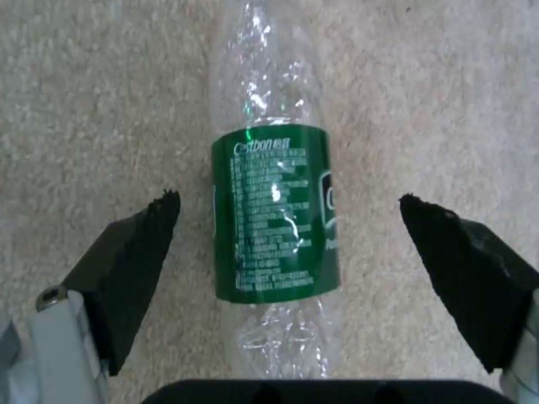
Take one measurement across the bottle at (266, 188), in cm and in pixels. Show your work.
Physical size ≈ 5.4 cm
Edge pixels: (213, 190), (332, 187)
Apparent size = √((332 - 213)² + (190 - 187)²) = 119 px
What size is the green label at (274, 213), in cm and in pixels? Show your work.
Physical size ≈ 5.4 cm
Edge pixels: (214, 217), (333, 210)
Apparent size = √((333 - 214)² + (217 - 210)²) = 119 px
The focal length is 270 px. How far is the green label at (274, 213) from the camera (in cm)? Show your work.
Distance from the camera = focal length × physical size / apparent size = 270 × 5.4 / 119 = 12.3 cm
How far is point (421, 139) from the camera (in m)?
0.260
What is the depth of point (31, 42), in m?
0.124
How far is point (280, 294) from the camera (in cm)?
11.0
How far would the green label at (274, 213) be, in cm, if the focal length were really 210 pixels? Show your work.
Distance from the camera = focal length × physical size / apparent size = 210 × 5.4 / 119 = 9.5 cm
